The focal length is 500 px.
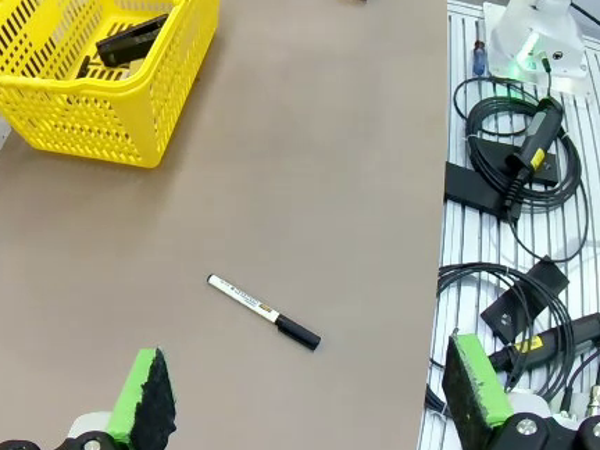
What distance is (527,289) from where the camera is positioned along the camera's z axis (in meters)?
0.689

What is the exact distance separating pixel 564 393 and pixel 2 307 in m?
0.717

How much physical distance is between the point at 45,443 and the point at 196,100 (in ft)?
1.543

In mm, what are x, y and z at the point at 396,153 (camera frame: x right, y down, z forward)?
(123, -90, 627)

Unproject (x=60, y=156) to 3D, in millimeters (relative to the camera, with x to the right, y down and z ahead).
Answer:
(-318, -89, 611)

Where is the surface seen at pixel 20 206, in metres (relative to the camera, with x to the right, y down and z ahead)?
(-0.357, -0.020, 0.573)

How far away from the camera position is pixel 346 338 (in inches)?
20.28

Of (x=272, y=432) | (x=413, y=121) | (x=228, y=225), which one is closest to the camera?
(x=272, y=432)

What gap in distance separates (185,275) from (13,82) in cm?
27.6

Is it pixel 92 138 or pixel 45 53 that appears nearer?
pixel 92 138

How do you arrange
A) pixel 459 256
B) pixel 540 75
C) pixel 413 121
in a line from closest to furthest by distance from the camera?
1. pixel 413 121
2. pixel 459 256
3. pixel 540 75

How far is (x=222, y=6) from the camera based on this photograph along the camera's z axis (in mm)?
754

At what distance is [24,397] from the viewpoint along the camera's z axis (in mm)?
467

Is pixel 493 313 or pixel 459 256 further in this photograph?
pixel 459 256

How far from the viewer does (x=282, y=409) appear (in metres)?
0.479

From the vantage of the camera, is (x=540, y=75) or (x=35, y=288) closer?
(x=35, y=288)

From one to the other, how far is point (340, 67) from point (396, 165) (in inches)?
7.12

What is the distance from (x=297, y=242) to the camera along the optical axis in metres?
0.566

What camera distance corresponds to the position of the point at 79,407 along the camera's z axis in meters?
0.467

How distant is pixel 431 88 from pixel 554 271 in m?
0.334

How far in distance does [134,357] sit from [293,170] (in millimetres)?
289

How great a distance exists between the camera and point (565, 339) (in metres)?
0.625

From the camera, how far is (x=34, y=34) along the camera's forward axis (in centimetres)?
56.3
